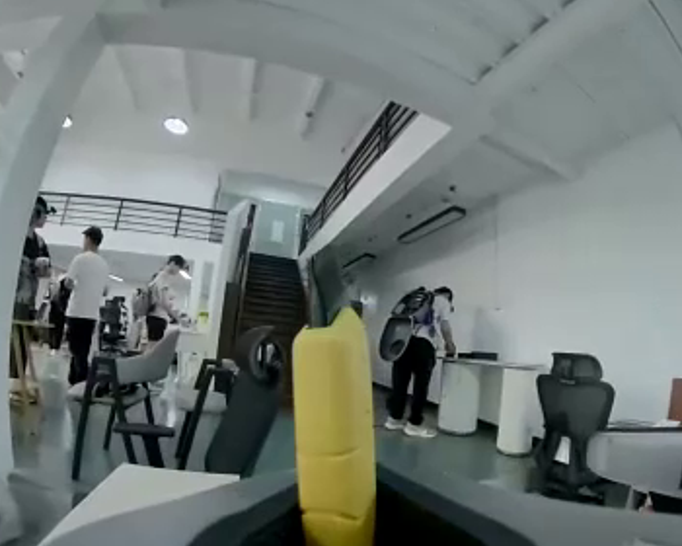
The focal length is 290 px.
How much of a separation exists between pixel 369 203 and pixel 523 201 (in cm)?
160.3

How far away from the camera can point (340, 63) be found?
1506mm

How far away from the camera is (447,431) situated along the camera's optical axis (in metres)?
2.47

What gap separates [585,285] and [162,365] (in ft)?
9.74

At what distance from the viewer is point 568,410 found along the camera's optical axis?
4.379 ft

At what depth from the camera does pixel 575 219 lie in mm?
2140

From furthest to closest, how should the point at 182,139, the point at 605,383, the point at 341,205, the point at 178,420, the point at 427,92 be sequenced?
1. the point at 182,139
2. the point at 341,205
3. the point at 178,420
4. the point at 427,92
5. the point at 605,383

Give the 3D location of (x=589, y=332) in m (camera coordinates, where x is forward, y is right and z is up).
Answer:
(1.856, 1.955, -0.405)

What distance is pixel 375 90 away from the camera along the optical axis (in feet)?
5.53

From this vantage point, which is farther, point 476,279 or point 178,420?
point 476,279

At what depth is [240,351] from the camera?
906 millimetres

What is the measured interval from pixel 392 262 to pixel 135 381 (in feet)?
14.31

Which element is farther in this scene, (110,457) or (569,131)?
(569,131)

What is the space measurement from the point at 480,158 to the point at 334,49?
1.72 metres

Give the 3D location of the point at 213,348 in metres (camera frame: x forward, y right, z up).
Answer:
(2.665, -1.253, -0.708)

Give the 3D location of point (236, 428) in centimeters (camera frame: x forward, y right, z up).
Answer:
(81.1, -33.3, -48.0)

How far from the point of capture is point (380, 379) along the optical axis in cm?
478.4

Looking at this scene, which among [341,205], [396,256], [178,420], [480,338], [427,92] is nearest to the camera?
[427,92]

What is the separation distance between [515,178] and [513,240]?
2.075 feet

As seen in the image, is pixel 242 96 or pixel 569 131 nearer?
pixel 569 131

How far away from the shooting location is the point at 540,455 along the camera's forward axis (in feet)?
4.66

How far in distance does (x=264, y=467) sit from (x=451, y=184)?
312.0cm

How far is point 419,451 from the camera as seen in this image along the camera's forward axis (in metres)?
1.99
